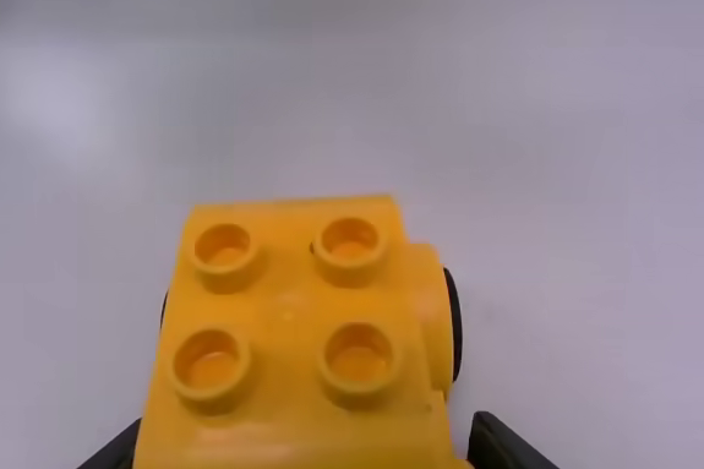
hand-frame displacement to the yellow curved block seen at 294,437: Left 0.3 centimetres, up 3.3 centimetres, back 3.1 centimetres.
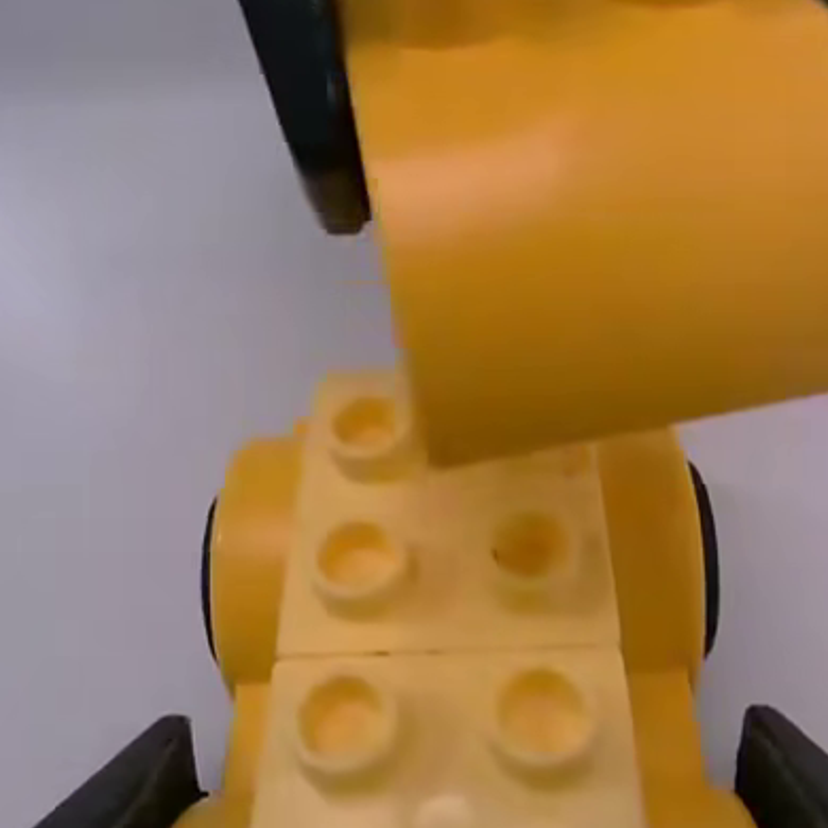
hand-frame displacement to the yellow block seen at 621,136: Right 0.9 centimetres, up 6.8 centimetres, back 1.5 centimetres.
